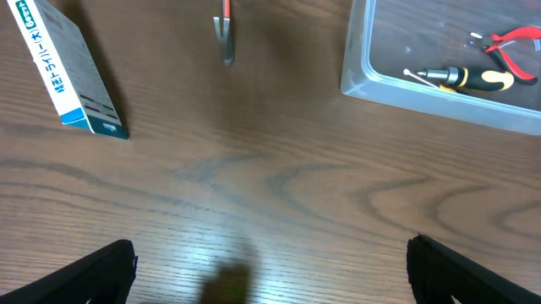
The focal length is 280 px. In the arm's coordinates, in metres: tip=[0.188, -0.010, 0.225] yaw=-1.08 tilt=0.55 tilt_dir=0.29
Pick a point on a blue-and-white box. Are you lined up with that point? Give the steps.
Blue-and-white box: pixel (73, 72)
Where the gripper would land: (246, 197)
Gap right in the picture ≈ -0.168 m
Gap up in the picture ≈ 0.122 m
Picture right, in the arm's axes = (cos(yaw), sin(yaw)) = (cos(-1.08), sin(-1.08)) = (0.471, -0.882)
Picture up, in the arm's axes = (-sin(yaw), cos(yaw)) = (0.882, 0.471)
Move = gap right × picture right + gap up × picture up = -0.168 × (0.471, -0.882) + 0.122 × (0.882, 0.471) = (0.028, 0.206) m
New position = tip + move = (0.188, -0.010) + (0.028, 0.206) = (0.216, 0.196) m
Distance to move = √(0.028² + 0.206²) = 0.208 m
Lined up (within 0.02 m)? 0.208 ≥ 0.02, so no
